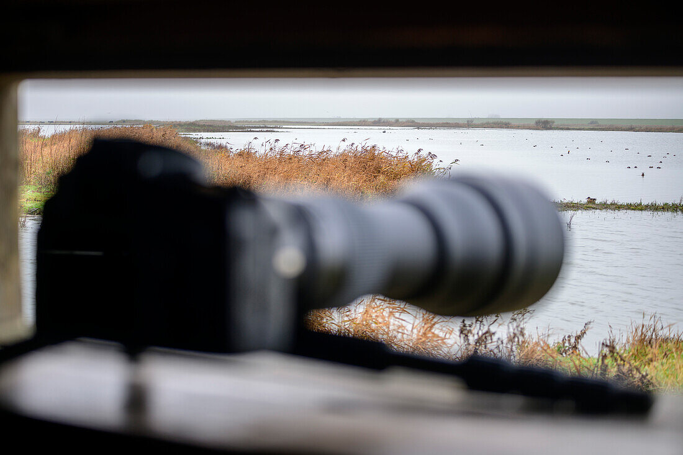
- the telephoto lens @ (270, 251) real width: 0.105 meters
